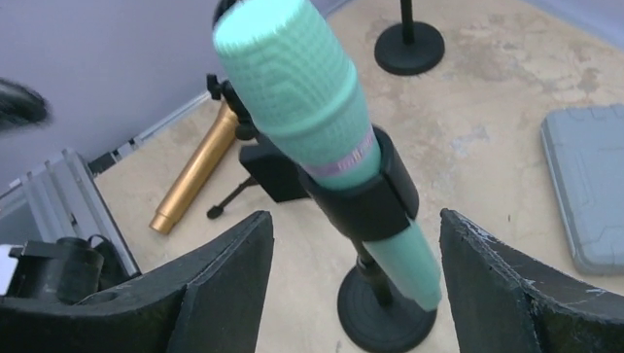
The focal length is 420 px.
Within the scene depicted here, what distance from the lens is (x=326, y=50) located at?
0.150m

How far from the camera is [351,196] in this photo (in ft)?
0.644

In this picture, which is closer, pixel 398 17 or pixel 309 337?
pixel 309 337

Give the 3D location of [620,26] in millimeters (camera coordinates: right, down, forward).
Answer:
(453, -220, 566)

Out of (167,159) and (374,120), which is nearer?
(374,120)

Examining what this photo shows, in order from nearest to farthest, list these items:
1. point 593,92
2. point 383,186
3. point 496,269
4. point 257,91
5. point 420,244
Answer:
point 496,269, point 257,91, point 383,186, point 420,244, point 593,92

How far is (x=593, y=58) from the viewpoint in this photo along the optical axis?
21.97 inches

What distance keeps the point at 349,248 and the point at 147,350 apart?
1.487 feet

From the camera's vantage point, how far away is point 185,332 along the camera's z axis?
0.078m

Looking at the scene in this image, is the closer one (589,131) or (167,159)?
(589,131)

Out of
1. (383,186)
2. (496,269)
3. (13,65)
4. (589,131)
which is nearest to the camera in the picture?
(496,269)

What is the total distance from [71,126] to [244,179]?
29.3cm

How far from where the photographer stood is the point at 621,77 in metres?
0.532

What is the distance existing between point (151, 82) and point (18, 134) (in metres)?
0.194

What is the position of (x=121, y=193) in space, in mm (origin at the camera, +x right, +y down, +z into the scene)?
(-276, 24, 646)

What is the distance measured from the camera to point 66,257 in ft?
1.440

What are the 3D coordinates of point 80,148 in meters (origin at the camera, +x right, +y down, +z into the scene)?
(-0.367, -0.045, 0.711)

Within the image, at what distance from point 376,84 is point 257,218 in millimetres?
533

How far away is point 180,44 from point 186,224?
0.956 ft

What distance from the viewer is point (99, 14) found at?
593 mm

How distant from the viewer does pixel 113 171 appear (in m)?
0.672

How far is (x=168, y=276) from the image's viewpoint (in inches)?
3.58
